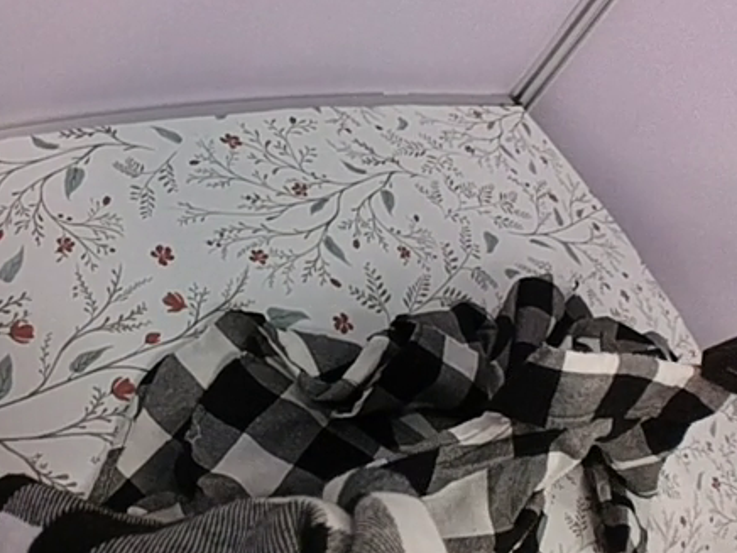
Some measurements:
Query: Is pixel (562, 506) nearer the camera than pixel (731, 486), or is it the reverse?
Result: pixel (562, 506)
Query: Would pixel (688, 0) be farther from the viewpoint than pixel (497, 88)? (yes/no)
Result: no
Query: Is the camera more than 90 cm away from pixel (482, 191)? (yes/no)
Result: no
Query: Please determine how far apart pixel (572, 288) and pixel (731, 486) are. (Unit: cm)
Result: 31.4 cm
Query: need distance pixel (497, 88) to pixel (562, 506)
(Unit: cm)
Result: 61.2 cm
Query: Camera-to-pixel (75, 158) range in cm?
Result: 40.1 cm
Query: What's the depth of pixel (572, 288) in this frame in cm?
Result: 60.4 cm
